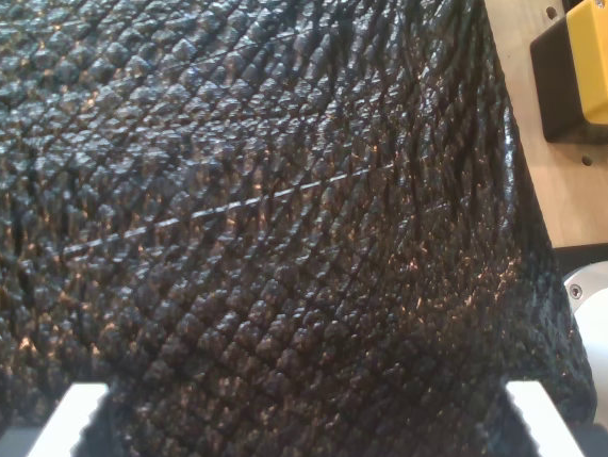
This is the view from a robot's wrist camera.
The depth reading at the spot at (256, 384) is 218 mm.
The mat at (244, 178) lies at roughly 239 mm from the camera.
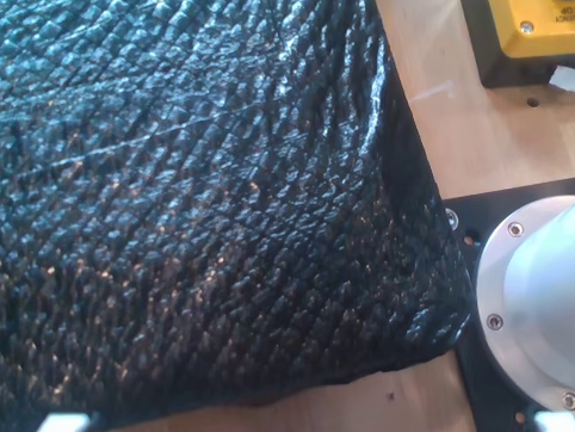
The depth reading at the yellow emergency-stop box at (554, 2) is 395 mm.
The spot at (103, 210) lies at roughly 290 mm from the camera.
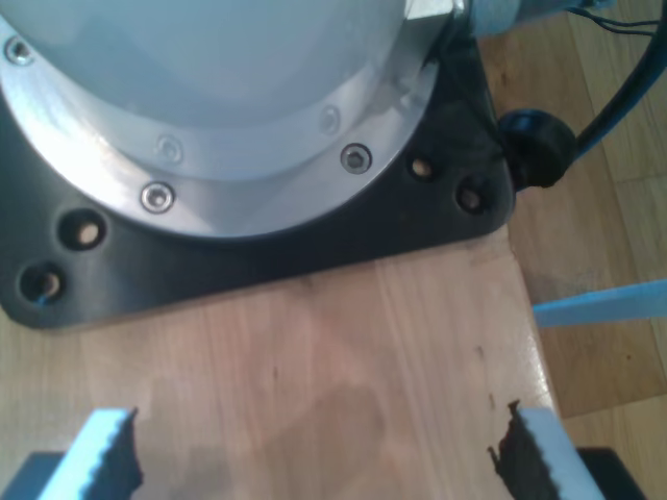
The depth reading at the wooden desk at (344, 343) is 183 mm.
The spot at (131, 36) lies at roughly 75 mm from the camera.
